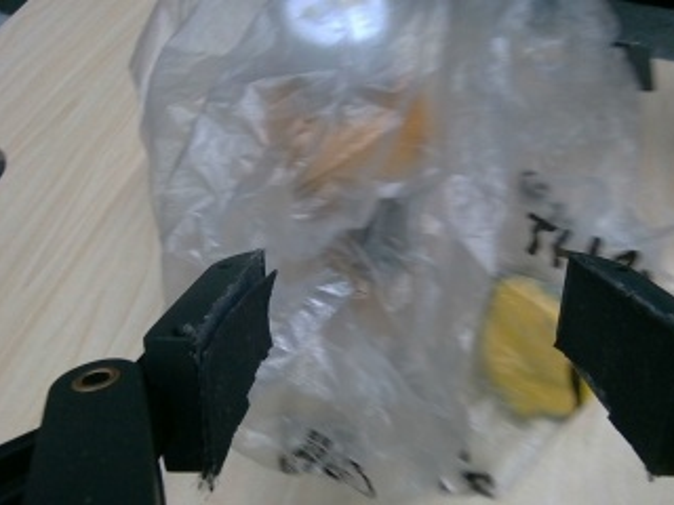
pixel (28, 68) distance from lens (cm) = 38.6
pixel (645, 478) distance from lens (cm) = 20.5
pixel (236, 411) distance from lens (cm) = 8.4
